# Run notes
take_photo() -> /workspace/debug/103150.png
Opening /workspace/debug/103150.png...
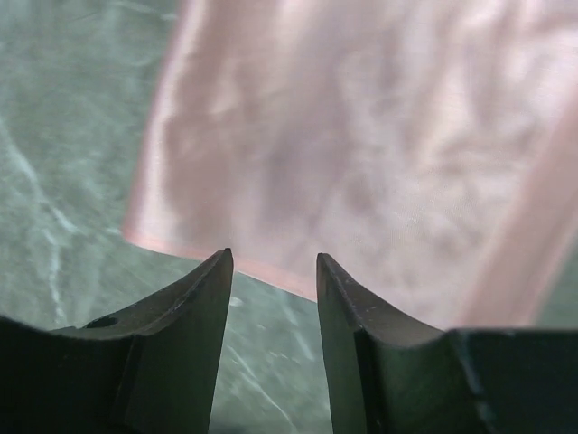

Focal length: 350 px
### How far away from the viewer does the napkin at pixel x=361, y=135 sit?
0.203 meters

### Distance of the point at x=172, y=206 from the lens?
0.218 meters

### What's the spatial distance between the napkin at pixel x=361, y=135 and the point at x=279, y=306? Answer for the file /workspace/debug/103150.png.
0.119 meters

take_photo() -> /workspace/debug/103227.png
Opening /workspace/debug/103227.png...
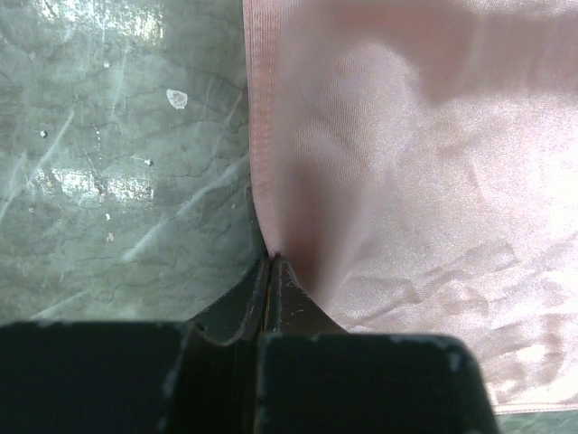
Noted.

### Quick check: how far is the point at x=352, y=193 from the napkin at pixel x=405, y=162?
0.026 meters

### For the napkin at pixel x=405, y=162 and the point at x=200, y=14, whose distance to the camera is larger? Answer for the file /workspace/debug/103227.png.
the napkin at pixel x=405, y=162

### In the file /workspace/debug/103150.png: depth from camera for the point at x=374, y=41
0.190 meters

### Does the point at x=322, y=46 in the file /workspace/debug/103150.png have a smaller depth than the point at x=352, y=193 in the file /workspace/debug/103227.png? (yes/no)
no

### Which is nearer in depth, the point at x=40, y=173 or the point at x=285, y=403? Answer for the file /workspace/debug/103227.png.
the point at x=285, y=403

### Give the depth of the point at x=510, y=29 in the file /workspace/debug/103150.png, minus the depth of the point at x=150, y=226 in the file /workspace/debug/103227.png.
0.048 meters

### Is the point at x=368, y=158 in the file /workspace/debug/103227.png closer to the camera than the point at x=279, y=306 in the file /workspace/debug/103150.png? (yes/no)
yes

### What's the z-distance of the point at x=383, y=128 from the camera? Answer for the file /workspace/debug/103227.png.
0.136 meters

